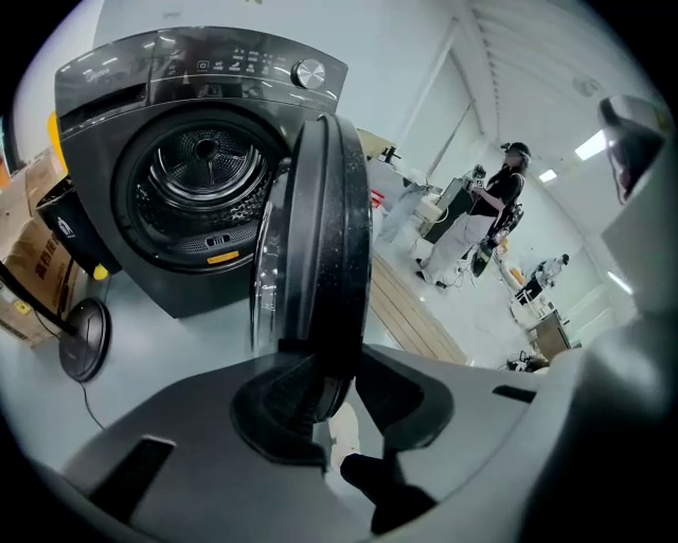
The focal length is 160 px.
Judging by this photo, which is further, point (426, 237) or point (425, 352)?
point (426, 237)

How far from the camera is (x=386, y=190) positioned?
1.287 metres

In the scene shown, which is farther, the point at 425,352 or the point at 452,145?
the point at 452,145

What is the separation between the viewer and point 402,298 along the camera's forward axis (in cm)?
122.9

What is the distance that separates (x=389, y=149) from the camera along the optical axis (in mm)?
1318

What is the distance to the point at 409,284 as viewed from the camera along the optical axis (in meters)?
1.552

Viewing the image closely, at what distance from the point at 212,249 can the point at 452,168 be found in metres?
4.711

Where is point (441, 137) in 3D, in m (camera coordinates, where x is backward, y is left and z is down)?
(-1.985, -1.728, -2.264)

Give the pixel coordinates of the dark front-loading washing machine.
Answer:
(202, 169)

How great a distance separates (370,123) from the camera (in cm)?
107.1

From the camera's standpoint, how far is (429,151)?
7.061 ft

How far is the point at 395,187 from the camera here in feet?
3.967

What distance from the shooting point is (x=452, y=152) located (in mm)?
2532

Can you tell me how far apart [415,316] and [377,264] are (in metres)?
0.550

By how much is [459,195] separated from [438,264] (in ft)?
3.925

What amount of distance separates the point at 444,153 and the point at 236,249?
382.1cm

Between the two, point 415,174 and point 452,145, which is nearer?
point 415,174

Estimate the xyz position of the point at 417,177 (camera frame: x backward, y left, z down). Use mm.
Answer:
(-1188, -672, -796)
